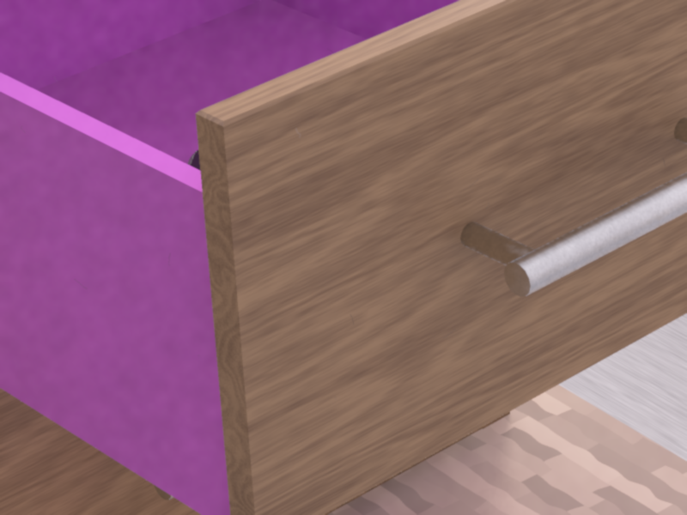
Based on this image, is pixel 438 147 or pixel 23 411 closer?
pixel 438 147

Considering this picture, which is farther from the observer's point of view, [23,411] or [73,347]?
[23,411]

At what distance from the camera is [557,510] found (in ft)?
3.613

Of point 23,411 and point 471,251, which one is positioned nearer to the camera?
point 471,251

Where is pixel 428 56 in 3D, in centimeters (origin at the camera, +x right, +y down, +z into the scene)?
(2.5, -5.8, 75.2)

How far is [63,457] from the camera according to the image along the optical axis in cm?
97.4

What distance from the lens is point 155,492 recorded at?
1.014 m

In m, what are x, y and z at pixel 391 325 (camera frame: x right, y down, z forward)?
(0.014, 0.020, 0.781)

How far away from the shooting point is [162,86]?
1058 mm

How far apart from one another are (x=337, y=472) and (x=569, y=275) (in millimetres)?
105

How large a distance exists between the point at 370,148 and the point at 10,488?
0.902 ft

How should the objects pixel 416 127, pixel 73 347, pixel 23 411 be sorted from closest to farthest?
pixel 416 127 < pixel 73 347 < pixel 23 411

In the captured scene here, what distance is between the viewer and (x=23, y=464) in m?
0.961

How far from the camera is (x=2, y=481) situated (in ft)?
3.139

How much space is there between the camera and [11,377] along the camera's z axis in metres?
0.858

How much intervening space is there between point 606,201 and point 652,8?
0.209ft

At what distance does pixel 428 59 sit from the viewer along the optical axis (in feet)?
2.469

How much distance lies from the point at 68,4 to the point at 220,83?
69 millimetres

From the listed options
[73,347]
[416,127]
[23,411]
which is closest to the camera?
[416,127]

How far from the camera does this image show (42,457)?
967mm

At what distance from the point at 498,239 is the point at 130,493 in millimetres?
276

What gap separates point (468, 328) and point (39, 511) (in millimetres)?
238

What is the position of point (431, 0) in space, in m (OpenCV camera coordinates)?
(0.035, -0.103, 1.047)
